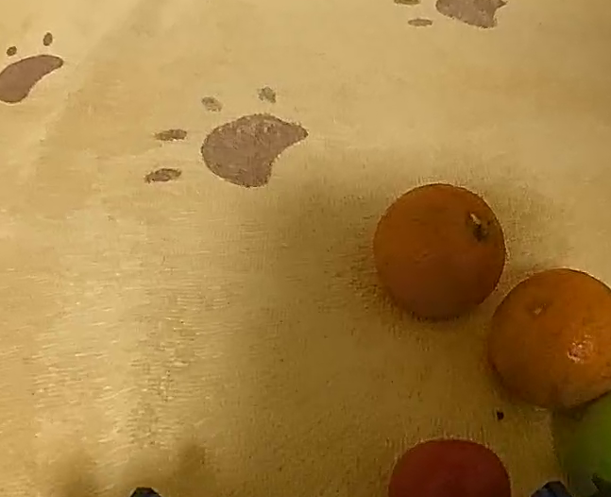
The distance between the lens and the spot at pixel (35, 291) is 7in.
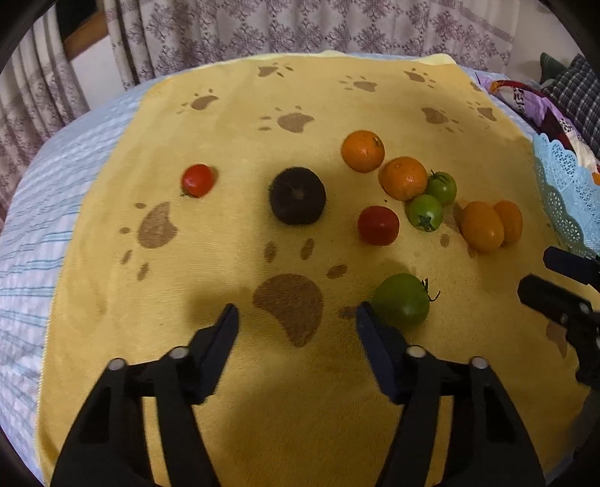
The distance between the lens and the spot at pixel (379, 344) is 3in.
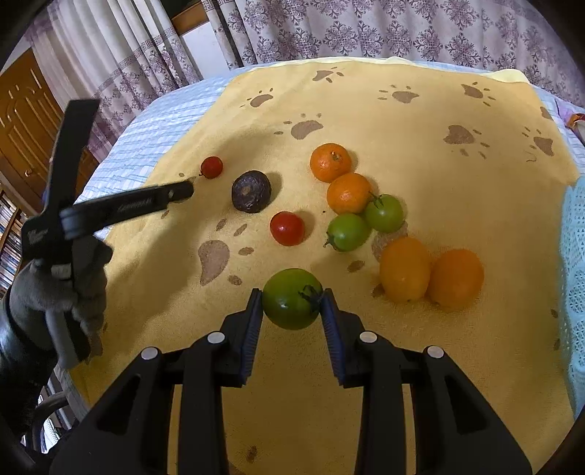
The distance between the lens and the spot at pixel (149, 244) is 9in.
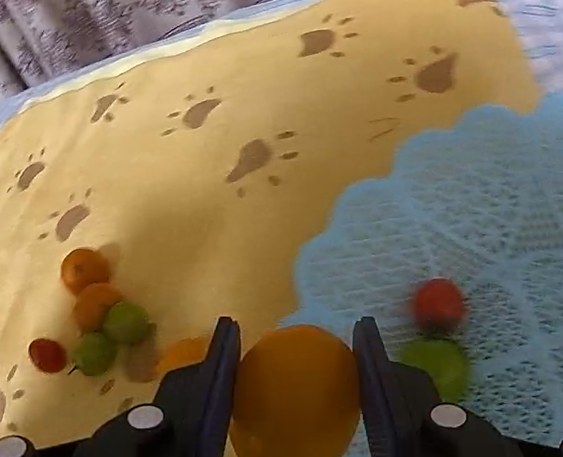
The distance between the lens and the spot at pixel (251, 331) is 10in.
